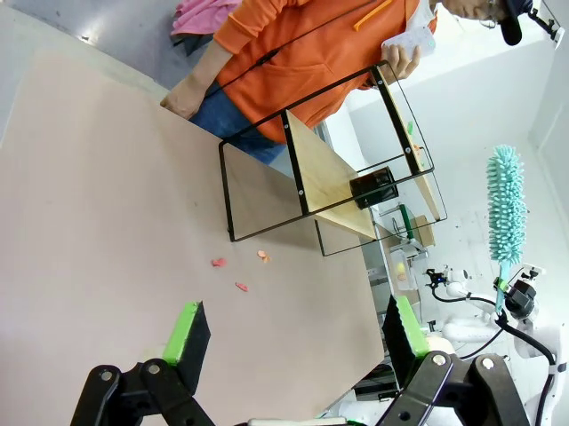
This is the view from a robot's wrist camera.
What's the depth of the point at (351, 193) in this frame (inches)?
29.1 in
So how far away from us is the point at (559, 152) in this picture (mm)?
2429 mm
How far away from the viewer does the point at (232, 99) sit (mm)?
678 mm
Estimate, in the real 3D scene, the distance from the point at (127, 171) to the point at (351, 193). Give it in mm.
501 mm
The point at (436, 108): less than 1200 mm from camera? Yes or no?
No
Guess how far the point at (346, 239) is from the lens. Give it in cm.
115.4 cm
